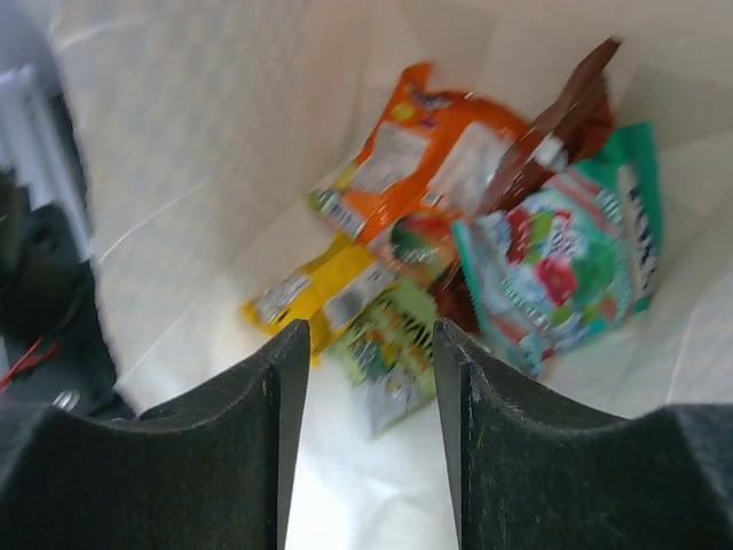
Prompt: Check which of point (599, 222) and point (93, 366) is farther from the camera. Answer in JSON.
Response: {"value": "point (93, 366)"}

Prompt: Could you tell me how far apart point (599, 222) and point (633, 196) really are, in millimetres? Answer in JSON.
Response: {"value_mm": 39}

Prompt: What is the distance between point (93, 366) and point (448, 273), measured point to point, in millimetres? Answer in JSON.
Response: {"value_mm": 267}

